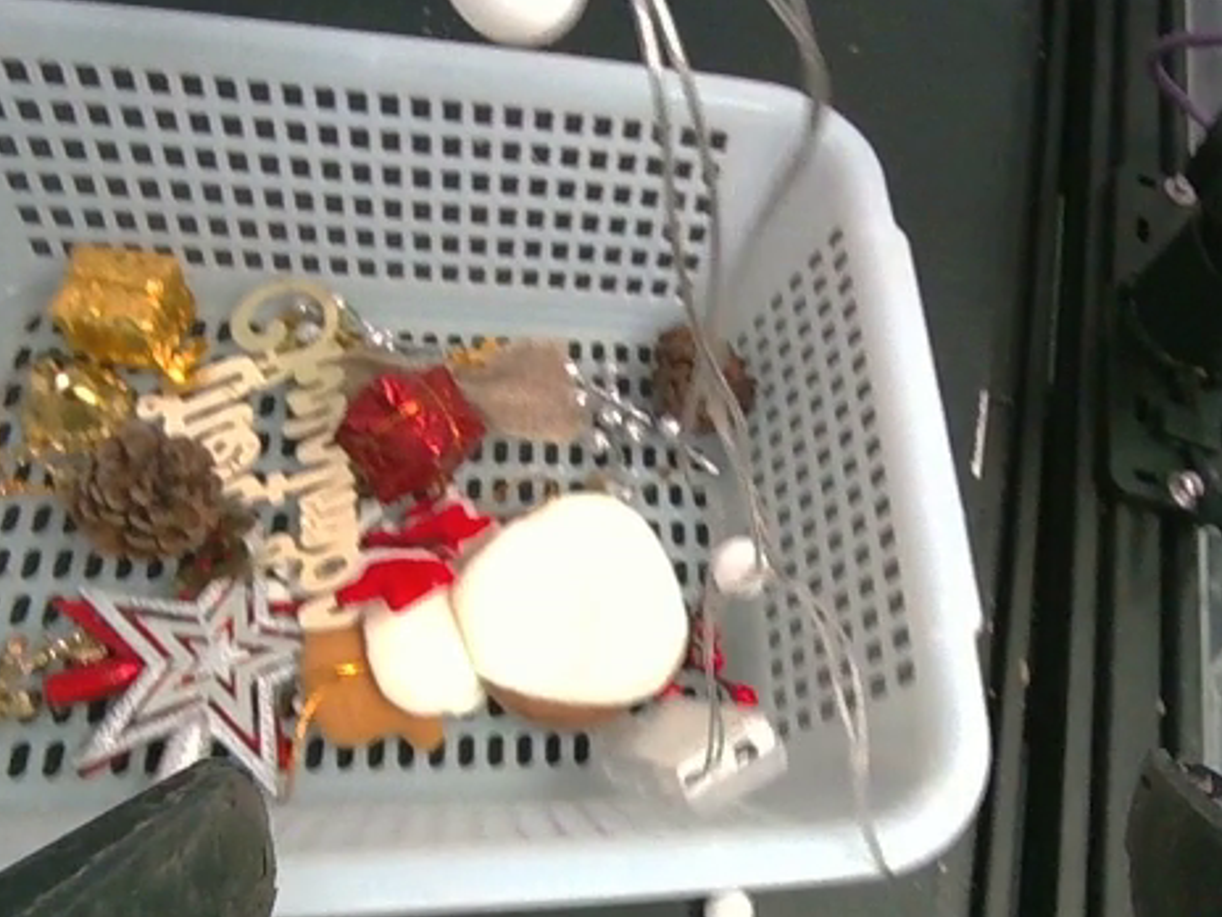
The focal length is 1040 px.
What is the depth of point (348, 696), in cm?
32.5
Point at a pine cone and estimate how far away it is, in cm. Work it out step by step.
Pixel: (148, 491)
Edges: (129, 557), (166, 436)
Apparent size = √((166 − 129)² + (557 − 436)²) = 127 px
Real size ≈ 4.0 cm
Depth = focal length × real size / apparent size = 1040 × 4.0 / 127 = 32.8 cm
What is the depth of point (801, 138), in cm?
37.0
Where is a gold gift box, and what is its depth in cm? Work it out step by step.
Pixel: (125, 309)
Edges: (118, 364), (147, 255)
Apparent size = √((147 − 118)² + (364 − 255)²) = 113 px
Real size ≈ 4.0 cm
Depth = focal length × real size / apparent size = 1040 × 4.0 / 113 = 36.8 cm
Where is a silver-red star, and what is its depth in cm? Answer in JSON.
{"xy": [217, 652], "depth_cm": 32.9}
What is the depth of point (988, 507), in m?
0.439
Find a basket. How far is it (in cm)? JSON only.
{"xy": [470, 191], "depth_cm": 37.8}
